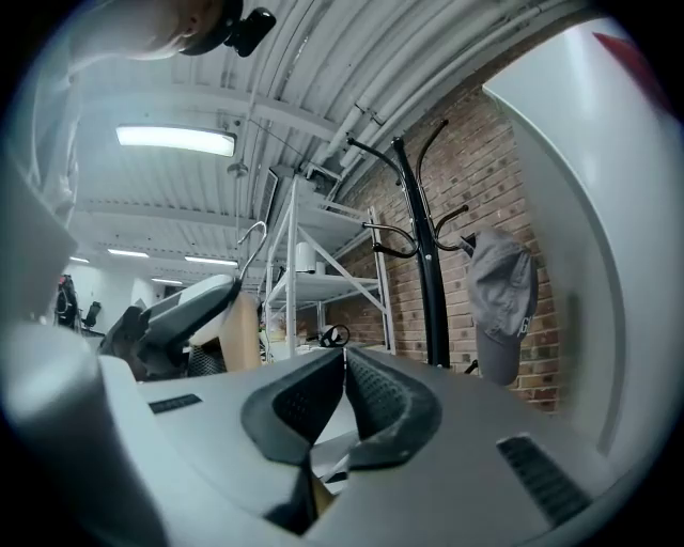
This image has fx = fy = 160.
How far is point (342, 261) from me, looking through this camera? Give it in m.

1.661 meters from the camera.

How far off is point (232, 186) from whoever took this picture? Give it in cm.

It's 179.6 centimeters away.

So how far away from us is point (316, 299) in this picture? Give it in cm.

About 171.4 centimeters.

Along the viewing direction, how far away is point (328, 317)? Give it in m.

1.802 meters, roughly.

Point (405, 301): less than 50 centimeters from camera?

no

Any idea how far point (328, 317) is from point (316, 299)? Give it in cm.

Somewhere around 27.0 centimeters.

